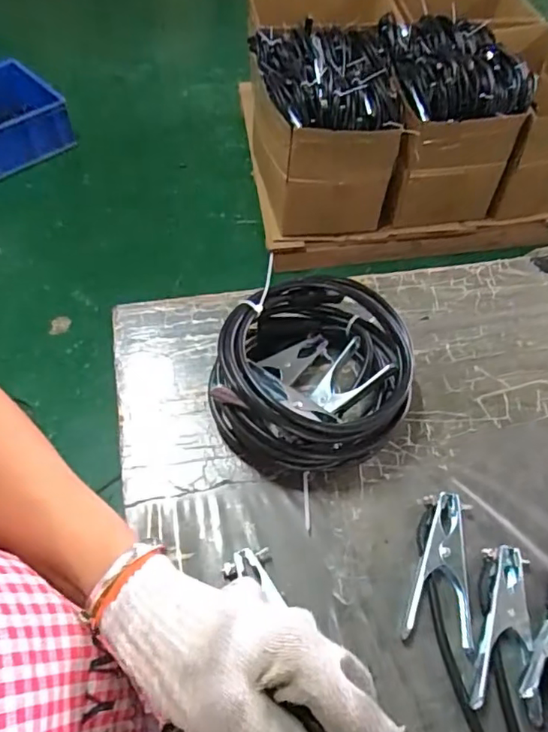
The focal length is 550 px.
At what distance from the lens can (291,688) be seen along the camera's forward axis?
24.4 cm

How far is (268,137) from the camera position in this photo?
1.433m

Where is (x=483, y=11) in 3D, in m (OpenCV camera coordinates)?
(0.667, -1.124, 1.711)

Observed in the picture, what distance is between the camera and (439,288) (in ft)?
2.217

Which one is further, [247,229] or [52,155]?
[52,155]

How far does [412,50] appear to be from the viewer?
1371 millimetres

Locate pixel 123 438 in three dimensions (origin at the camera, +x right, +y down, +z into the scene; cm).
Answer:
(-15.2, 7.5, 56.9)

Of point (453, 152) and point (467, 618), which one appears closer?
point (467, 618)

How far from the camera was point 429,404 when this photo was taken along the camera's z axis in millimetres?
586

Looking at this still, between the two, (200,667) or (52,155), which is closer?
(200,667)

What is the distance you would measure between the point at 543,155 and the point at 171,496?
1405mm

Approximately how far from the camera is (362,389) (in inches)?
21.28

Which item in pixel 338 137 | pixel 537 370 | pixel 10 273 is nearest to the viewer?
pixel 537 370

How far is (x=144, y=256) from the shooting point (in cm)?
178.0

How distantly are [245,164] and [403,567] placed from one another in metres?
1.759

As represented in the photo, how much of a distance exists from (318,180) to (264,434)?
1.073m

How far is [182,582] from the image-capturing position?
26.5 cm

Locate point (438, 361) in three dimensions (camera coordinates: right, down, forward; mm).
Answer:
(192, -4, 620)

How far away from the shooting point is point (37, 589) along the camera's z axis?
0.788 ft

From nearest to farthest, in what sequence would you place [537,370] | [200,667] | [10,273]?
[200,667] → [537,370] → [10,273]

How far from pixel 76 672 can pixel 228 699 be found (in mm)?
67

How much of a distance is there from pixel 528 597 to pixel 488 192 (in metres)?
1.272

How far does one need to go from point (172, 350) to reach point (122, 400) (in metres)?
0.080
